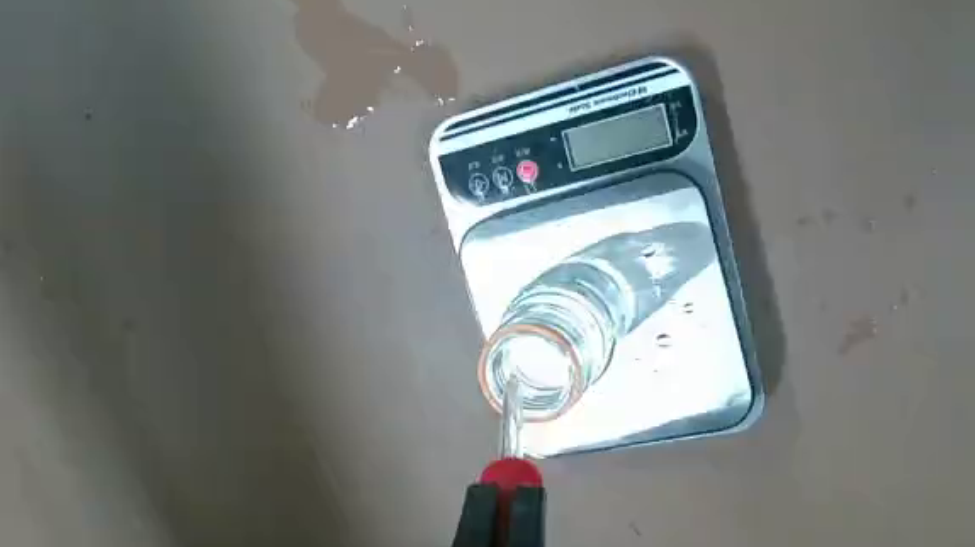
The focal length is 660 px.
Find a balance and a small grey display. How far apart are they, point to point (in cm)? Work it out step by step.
Balance: pixel (595, 160), depth ≈ 34.4 cm
Small grey display: pixel (636, 131), depth ≈ 33.6 cm
Gap in the image plane ≈ 2.4 cm
Depth gap = 34.4 - 33.6 = 0.8 cm
Distance = √(gap in the image plane² + depth gap²) = √(2.4² + 0.8²) = 2.5 cm
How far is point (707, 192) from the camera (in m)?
0.333
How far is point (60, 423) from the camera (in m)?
0.512
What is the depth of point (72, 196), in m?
0.457
